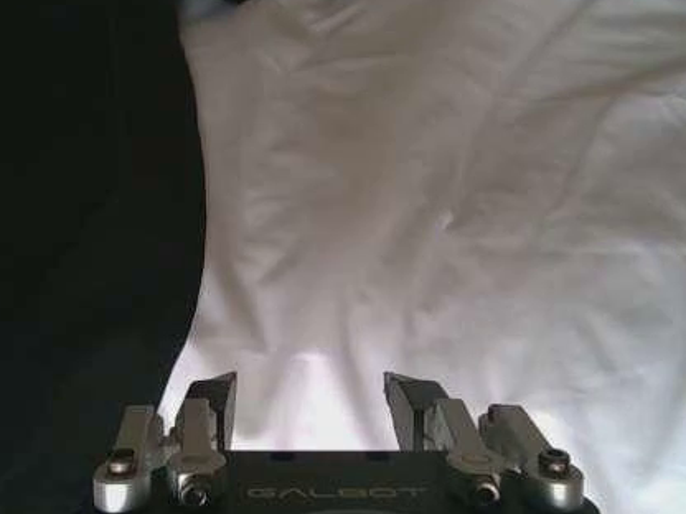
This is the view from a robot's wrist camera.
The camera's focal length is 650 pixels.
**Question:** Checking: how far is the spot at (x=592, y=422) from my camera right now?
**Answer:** The depth is 30.3 centimeters.

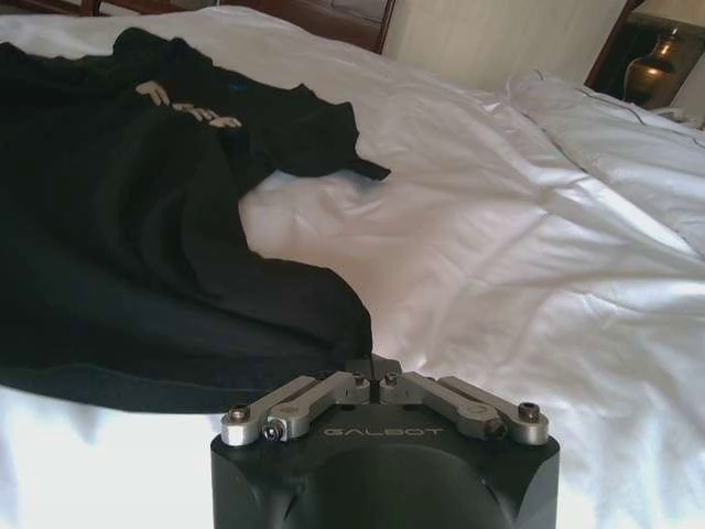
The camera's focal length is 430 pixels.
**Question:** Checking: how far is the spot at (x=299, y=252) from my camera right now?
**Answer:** The depth is 36.1 centimeters.

